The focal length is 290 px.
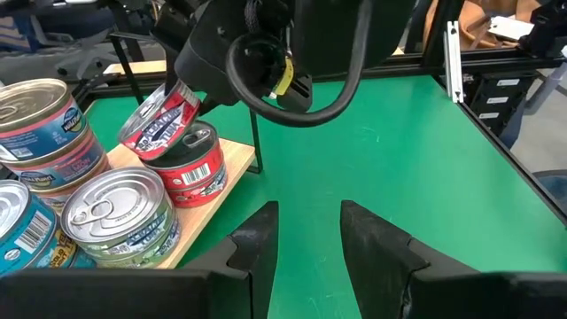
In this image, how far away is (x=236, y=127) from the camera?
1.653ft

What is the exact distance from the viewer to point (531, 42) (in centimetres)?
57.1

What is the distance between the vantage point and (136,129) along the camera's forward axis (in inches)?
10.11

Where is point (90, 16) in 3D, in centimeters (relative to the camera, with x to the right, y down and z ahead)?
(-150.9, -112.6, 219.3)

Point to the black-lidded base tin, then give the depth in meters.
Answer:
(189,163), 0.283 meters

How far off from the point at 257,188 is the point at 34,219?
0.780 ft

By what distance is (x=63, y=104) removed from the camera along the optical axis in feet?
0.899

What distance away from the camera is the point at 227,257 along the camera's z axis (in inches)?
2.46

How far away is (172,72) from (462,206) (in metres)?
0.364

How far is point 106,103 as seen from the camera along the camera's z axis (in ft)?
1.920

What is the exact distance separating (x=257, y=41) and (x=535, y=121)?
6.164 ft

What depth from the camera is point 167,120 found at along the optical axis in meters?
0.258

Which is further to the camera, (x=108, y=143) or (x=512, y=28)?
(x=512, y=28)

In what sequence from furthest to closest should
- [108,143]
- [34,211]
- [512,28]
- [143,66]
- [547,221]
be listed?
[512,28]
[143,66]
[108,143]
[547,221]
[34,211]

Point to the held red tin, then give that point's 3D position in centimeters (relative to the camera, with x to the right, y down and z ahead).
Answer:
[161,126], at (-11.2, -3.2, 25.7)

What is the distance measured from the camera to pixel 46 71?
2676 mm

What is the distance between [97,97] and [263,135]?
39.0cm

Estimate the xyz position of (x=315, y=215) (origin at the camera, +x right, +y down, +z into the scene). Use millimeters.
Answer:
(37, 67, 362)

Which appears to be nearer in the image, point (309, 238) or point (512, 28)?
point (309, 238)
